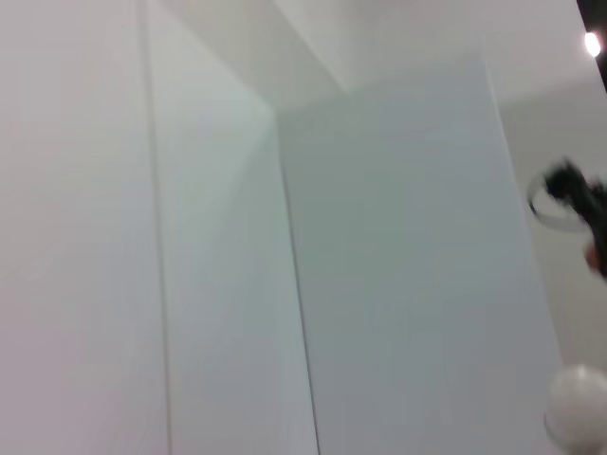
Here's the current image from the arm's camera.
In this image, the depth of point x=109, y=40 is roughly 26.1 inches.
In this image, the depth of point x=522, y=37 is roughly 86.1 inches.
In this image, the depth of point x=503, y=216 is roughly 36.2 inches.
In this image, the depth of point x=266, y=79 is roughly 48.1 inches.
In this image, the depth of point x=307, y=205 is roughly 42.0 inches.
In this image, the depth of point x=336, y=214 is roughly 40.8 inches.
